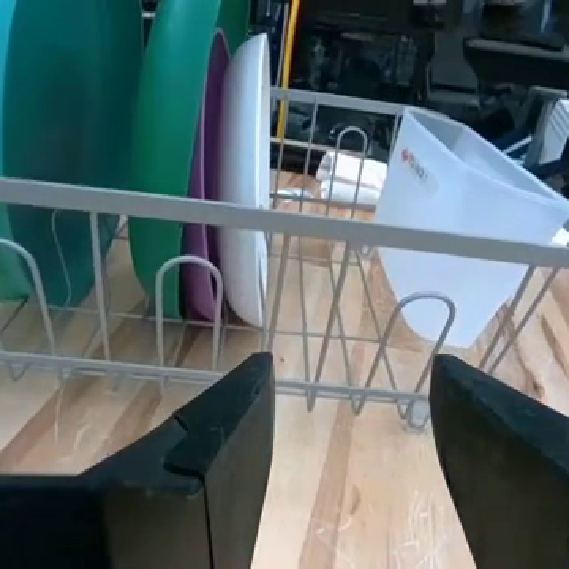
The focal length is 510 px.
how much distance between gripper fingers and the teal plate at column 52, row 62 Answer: 25.6 cm.
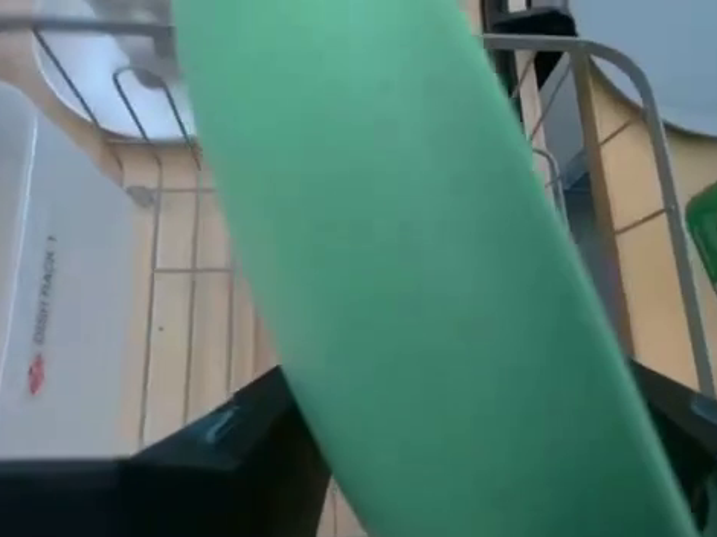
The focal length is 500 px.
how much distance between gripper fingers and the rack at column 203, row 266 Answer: 30.5 cm.
